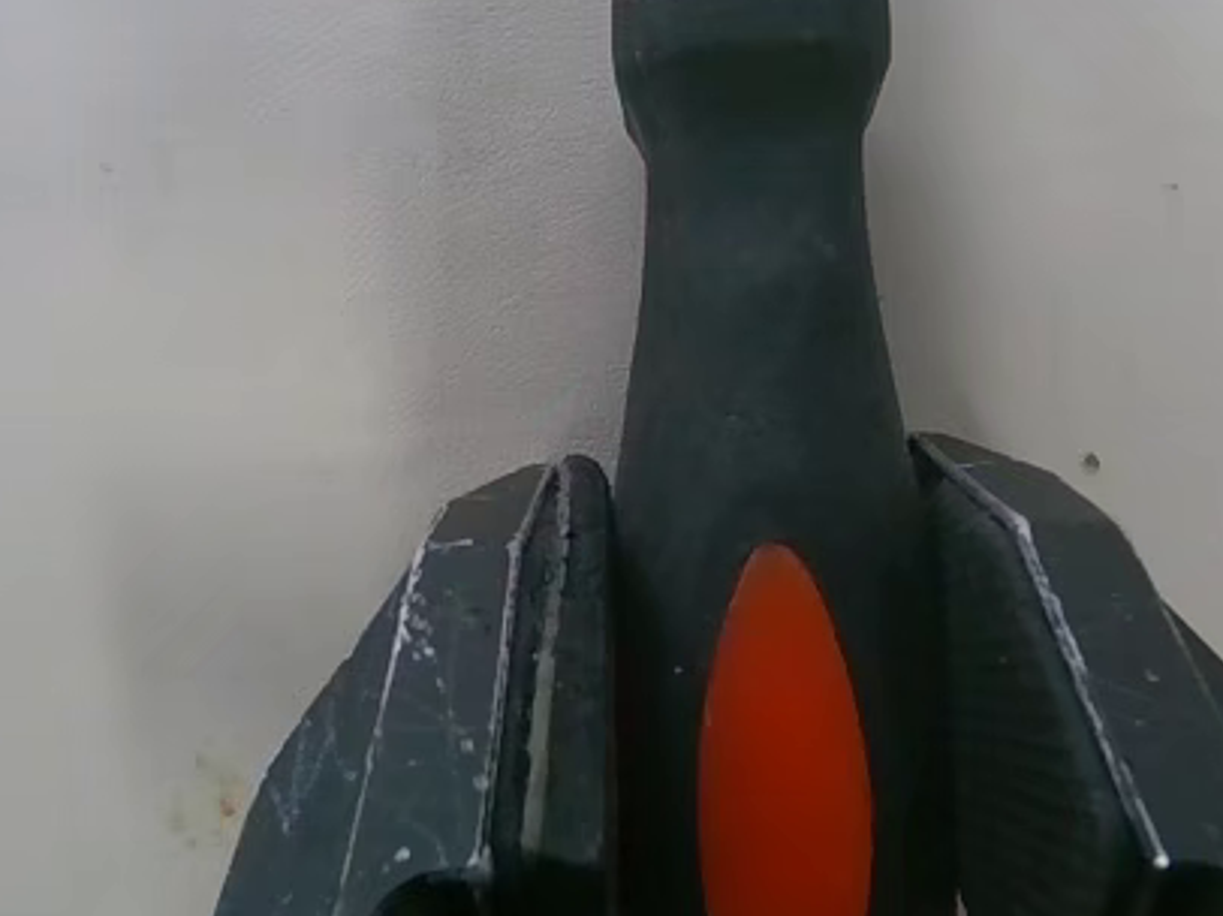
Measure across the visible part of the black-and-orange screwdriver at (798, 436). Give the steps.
Real size: about 2.0 cm
Endpoints: (625, 440), (906, 434)
Apparent size = sqrt((906 - 625)^2 + (440 - 434)^2) = 281 px
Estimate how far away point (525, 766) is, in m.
0.061
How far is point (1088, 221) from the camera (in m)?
0.101
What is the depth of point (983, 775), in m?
0.074
